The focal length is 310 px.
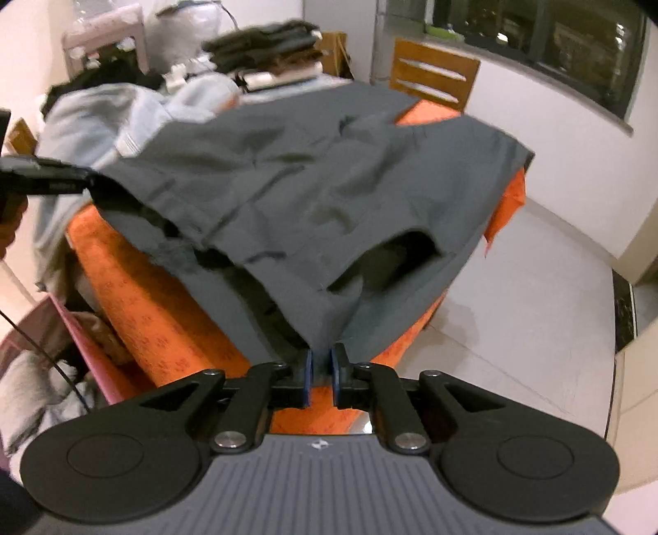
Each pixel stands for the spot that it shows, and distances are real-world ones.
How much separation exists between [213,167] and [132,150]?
0.555 feet

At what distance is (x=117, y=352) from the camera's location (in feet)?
1.558

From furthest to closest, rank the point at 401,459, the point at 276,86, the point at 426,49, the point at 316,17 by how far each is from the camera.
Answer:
the point at 316,17
the point at 426,49
the point at 276,86
the point at 401,459

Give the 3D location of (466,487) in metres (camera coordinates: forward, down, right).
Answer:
(0.040, 0.036, 0.025)

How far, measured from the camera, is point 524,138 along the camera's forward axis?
4.936 ft

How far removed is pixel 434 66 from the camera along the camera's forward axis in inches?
42.68

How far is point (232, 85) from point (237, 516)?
0.690 meters

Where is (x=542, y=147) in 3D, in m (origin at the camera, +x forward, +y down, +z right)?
(1.458, -0.843, 1.401)

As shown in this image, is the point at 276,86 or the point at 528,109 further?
the point at 528,109

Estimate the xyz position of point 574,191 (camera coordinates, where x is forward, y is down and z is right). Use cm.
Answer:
(146.6, -58.3, 166.6)

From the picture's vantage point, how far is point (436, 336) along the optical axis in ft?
3.802

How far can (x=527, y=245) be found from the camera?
152.6 centimetres

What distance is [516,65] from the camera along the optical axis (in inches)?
48.82

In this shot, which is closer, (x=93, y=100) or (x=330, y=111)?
(x=93, y=100)

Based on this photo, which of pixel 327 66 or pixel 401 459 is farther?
pixel 327 66

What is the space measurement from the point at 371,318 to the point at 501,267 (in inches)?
59.31

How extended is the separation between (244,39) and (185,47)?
39.2 cm

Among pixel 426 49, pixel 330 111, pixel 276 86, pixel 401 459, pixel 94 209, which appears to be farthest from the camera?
pixel 426 49

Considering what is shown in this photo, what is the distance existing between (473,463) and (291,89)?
84.9 centimetres

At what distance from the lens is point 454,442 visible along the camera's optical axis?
0.053 m

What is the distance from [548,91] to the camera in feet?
3.956

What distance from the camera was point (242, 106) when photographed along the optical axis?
45.1 cm

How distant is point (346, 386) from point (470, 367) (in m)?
1.177
